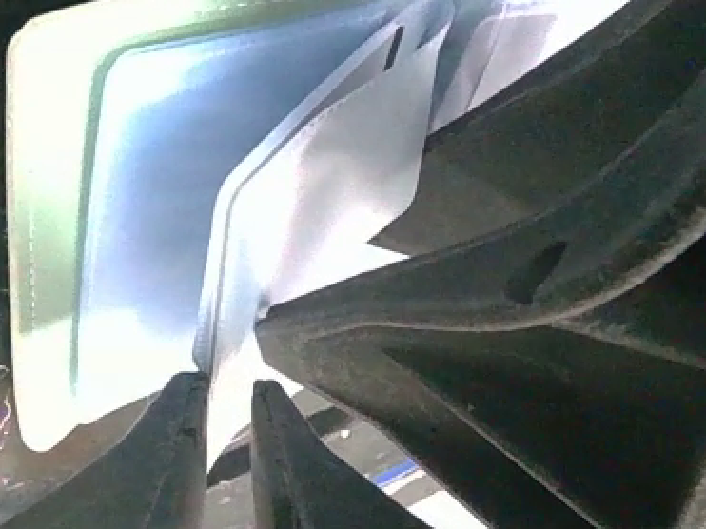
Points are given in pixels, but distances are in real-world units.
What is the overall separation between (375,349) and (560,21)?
8.2 centimetres

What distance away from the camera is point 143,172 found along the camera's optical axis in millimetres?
134

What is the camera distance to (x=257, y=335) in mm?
152

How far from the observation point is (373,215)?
0.169 metres

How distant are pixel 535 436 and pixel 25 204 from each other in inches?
3.37

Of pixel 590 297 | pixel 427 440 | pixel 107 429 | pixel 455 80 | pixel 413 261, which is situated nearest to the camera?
pixel 590 297

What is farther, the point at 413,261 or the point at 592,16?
the point at 592,16

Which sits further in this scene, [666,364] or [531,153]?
[531,153]

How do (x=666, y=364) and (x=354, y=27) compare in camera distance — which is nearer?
(x=666, y=364)

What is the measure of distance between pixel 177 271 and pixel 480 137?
2.41 inches

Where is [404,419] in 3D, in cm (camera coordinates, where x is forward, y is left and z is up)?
(14.4, -0.8, -2.7)

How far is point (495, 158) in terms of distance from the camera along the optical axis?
0.478ft

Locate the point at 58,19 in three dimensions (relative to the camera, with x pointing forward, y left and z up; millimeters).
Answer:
(108, 40, 33)

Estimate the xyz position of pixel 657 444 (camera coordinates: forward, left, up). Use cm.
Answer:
(11.3, -3.9, -2.4)

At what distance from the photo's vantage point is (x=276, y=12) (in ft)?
0.423

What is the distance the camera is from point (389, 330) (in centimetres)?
13.0

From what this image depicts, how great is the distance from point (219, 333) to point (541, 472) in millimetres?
57

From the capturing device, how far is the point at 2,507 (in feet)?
0.644

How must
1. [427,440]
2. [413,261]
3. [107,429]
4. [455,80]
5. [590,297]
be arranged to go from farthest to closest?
[107,429], [455,80], [427,440], [413,261], [590,297]

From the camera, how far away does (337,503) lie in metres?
0.086

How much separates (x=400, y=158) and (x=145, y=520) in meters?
0.097

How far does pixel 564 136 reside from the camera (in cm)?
13.2

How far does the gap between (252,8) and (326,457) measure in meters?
0.069
